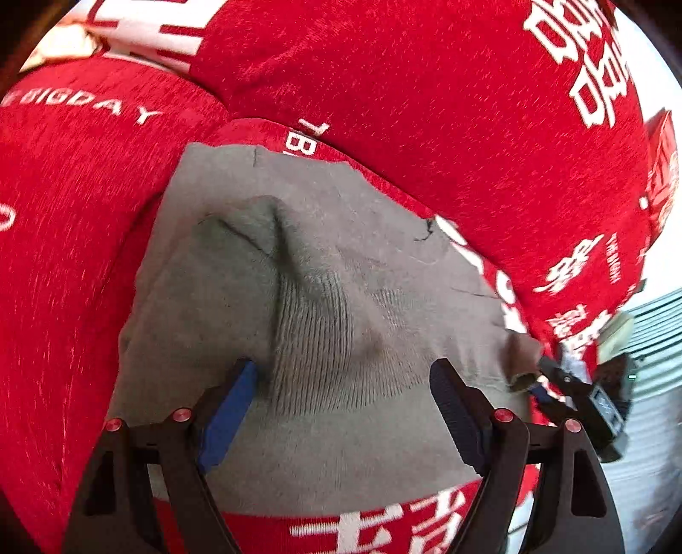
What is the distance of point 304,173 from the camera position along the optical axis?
213mm

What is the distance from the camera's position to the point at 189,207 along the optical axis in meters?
0.140

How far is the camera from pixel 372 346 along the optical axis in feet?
0.503

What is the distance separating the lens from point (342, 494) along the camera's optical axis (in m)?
0.126

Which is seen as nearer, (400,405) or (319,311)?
(319,311)

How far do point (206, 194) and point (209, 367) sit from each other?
11.2 centimetres

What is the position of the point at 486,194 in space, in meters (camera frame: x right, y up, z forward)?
(0.183, 0.122, 0.283)

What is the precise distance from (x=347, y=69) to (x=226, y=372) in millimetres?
260

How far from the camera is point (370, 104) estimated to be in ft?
0.691

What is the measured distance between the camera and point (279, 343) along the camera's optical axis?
12.5 cm

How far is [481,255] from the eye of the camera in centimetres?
39.5

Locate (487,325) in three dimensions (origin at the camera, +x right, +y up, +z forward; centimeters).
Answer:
(18.0, -4.4, 28.9)

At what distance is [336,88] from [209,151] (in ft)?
0.441

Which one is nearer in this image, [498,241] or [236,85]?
[236,85]

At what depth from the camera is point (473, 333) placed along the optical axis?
0.260 metres

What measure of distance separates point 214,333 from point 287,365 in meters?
0.039

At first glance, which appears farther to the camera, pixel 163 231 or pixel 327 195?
pixel 327 195
